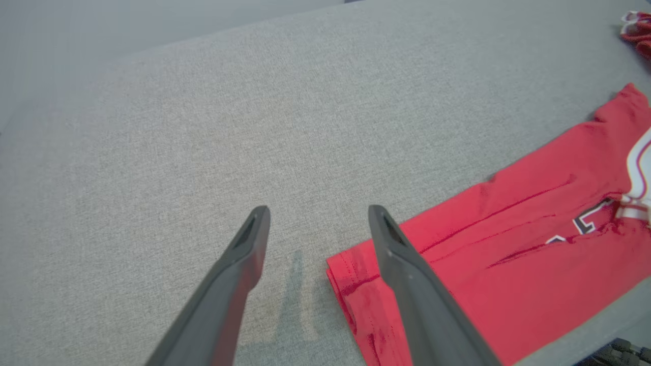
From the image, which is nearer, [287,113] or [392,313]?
[392,313]

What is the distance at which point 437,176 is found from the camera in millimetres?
234

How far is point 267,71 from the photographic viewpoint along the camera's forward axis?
284mm

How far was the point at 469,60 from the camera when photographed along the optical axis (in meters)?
0.291

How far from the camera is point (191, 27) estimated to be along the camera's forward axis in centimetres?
52.7

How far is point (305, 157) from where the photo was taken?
23.9 cm

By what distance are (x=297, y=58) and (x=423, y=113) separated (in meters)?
0.159

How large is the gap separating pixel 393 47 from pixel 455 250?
24.7cm

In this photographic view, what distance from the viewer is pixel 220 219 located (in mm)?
218

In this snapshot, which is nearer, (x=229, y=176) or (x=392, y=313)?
(x=392, y=313)

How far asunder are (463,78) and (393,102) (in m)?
0.091

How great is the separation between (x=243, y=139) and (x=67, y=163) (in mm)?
188

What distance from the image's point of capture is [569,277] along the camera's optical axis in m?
0.199

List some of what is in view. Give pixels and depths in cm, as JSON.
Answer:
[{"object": "garment", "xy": [514, 254], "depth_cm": 20.4}]

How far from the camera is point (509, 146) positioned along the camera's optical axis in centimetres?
24.8

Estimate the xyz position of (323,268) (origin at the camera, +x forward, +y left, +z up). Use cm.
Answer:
(20.5, 0.2, -6.2)

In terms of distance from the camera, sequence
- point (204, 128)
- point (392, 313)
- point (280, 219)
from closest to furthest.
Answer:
1. point (392, 313)
2. point (280, 219)
3. point (204, 128)

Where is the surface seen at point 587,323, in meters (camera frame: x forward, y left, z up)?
(0.192, -0.216, -0.108)
